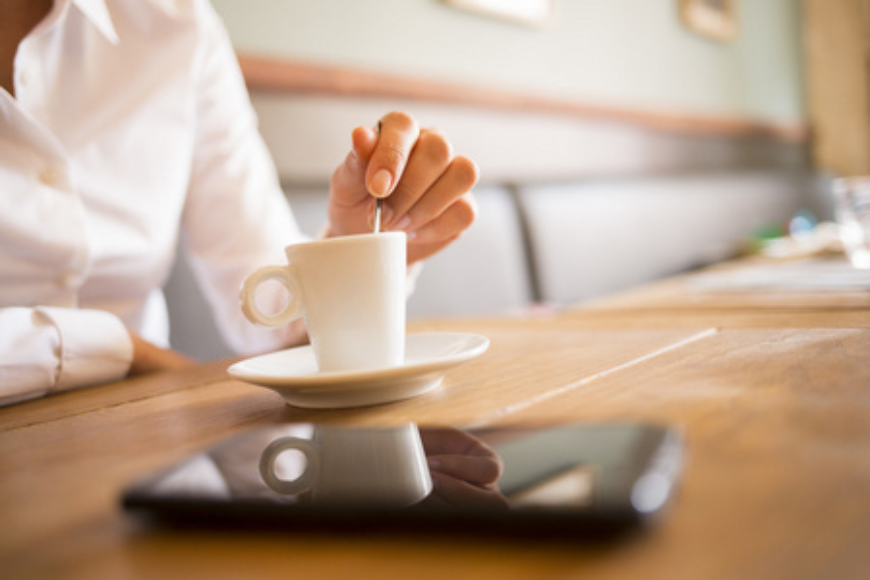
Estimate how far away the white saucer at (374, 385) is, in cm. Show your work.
Endpoints: (229, 372), (490, 344)
Real size ≈ 14.5 cm
Apparent size = √((490 − 229)² + (372 − 344)²) = 262 px
Focal length ≈ 800 px
Depth = focal length × real size ÷ apparent size = 800 × 14.5 ÷ 262 = 44.3 cm
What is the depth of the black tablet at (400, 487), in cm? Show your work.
Endpoints: (128, 487), (676, 484)
Real size ≈ 17.8 cm
Apparent size = √((676 − 128)² + (487 − 484)²) = 548 px
Depth = focal length × real size ÷ apparent size = 800 × 17.8 ÷ 548 = 26.0 cm
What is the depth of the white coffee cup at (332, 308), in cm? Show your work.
Endpoints: (240, 299), (406, 299)
Real size ≈ 10.2 cm
Apparent size = 406 − 240 = 166 px
Depth = focal length × real size ÷ apparent size = 800 × 10.2 ÷ 166 = 49.2 cm
